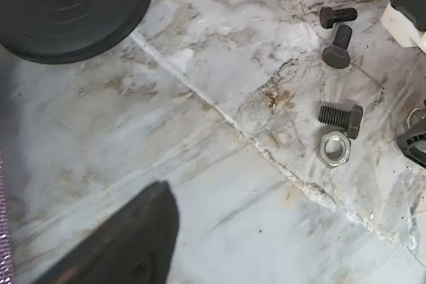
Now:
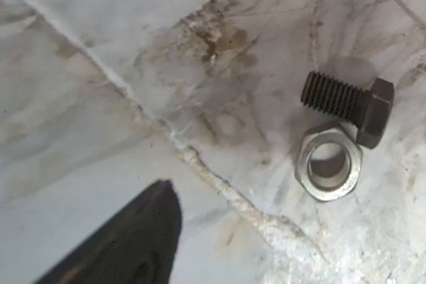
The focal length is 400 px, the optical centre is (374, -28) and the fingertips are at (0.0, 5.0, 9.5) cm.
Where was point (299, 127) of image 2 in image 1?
[318, 135]
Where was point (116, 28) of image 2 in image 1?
[228, 94]
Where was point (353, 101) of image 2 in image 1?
[343, 117]
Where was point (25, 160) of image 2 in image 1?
[189, 161]
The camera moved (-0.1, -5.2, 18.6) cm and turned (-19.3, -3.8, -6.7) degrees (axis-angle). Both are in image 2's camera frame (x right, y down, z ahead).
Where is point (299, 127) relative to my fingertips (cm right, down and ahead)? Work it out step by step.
Same point in image 1: (318, 135)
Lens distortion: small
Corrected for the turn = (318, 135) rotated by (19.3, 3.8, 6.7) degrees = (338, -14)
Shift in y = -14 - 127 = -141 px
Pixels from centre = -14 - (-28) = 14 px
Depth = (focal length * move down - pixels from centre * move ahead) / shift = (400 * (-5.2) - 14 * 18.6) / (-141) = (-2080 - 260.4) / (-141) = -2340.4 / (-141) = 16.6 cm
Right of the camera ≈ -3.1 cm
Down from the camera ≈ 6.0 cm
Offset = (right, down, depth) - fingertips = (-3.1, 6.0, 16.6) - (0.0, 5.0, 9.5) = (-3.1, 1.0, 7.1) cm
Would closing now pinch that exact spot? no
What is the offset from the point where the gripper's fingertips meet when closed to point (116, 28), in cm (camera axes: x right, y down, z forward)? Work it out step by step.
Same point in image 1: (228, 94)
Lens distortion: small
Corrected for the turn = (228, 94) rotated by (19.3, 3.8, 6.7) degrees = (257, -60)
Shift in x = 257 - 116 = 141 px
Pixels from centre = 257 - 374 = -117 px
Depth = (focal length * move right - pixels from centre * move ahead) / shift = (400 * (-0.1) - (-117) * 18.6) / 141 = (-40 - (-2176.2)) / 141 = 2136.2 / 141 = 15.2 cm
Right of the camera = (x - centre x) * depth / focal length = (116 - 374) * 15.2 / 400 = -9.8 cm
Down from the camera = (y - centre y) * depth / focal length = (28 - (-28)) * 15.2 / 400 = 2.1 cm
Offset = (right, down, depth) - fingertips = (-9.8, 2.1, 15.2) - (0.0, 5.0, 9.5) = (-9.8, -2.9, 5.7) cm
Would closing now pinch that exact spot? no
